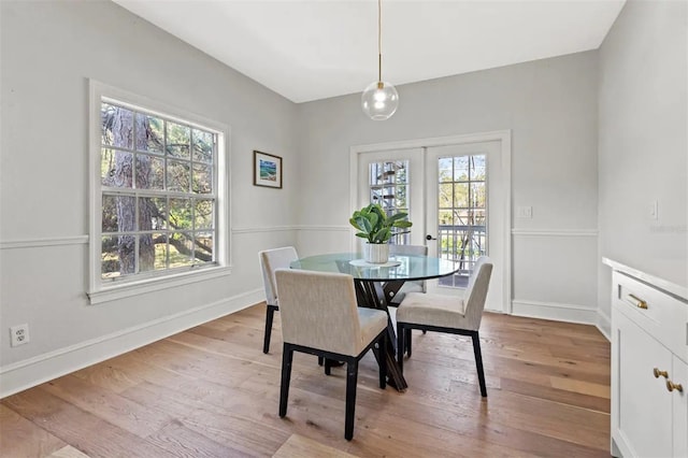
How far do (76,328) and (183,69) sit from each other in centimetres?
229

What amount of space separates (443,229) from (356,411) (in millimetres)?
2501

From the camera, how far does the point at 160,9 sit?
2453 mm

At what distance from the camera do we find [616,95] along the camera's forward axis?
2555mm

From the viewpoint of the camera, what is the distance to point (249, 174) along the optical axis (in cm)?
370

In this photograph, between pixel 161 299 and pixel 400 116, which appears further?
pixel 400 116

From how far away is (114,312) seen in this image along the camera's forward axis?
2414mm

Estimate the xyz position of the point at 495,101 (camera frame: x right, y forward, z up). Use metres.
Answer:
(1.62, 3.42, 1.36)

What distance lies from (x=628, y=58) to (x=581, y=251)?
1684 millimetres

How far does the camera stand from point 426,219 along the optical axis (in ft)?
12.5

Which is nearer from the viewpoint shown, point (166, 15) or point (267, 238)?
point (166, 15)

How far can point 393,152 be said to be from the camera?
3.97m

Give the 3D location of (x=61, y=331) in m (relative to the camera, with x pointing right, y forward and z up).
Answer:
(-1.87, 2.12, -0.68)

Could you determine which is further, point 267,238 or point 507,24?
point 267,238

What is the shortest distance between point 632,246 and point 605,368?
86 cm

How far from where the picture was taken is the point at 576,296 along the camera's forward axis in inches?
124

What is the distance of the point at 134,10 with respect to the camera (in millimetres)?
2467

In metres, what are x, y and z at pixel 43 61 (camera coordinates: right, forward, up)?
(-1.89, 2.01, 1.05)

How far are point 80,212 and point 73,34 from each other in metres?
1.19

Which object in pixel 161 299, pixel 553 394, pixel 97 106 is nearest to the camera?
pixel 553 394

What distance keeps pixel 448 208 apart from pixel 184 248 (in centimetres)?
285

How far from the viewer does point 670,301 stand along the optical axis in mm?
923

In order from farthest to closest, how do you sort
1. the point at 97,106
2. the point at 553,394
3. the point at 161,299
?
the point at 161,299
the point at 97,106
the point at 553,394
